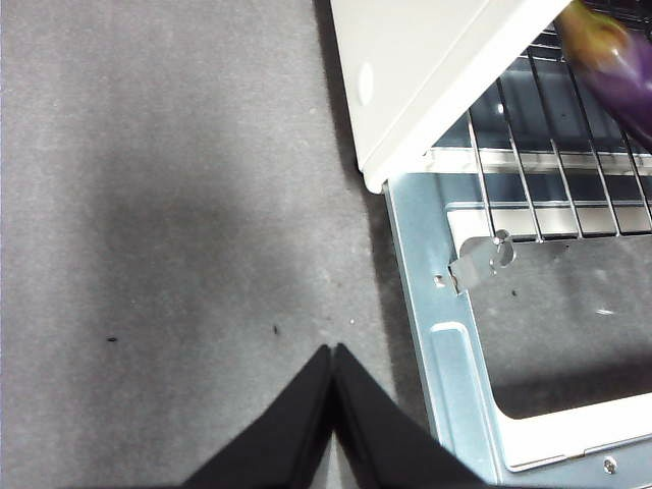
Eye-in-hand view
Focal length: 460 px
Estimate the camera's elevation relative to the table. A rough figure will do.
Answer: It's 23 centimetres up.
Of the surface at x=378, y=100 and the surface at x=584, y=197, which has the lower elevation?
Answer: The surface at x=584, y=197 is lower.
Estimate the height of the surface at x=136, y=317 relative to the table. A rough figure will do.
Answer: Its height is 0 centimetres.
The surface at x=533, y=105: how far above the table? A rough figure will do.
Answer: It's 3 centimetres up.
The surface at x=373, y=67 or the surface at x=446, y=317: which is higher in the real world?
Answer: The surface at x=373, y=67 is higher.
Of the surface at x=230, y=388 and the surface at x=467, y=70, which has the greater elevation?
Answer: The surface at x=467, y=70 is higher.
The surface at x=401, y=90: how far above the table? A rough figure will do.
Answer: It's 8 centimetres up.
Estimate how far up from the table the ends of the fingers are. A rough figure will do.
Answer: The drop is 11 centimetres.
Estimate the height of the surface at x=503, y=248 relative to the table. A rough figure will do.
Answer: Its height is 8 centimetres.
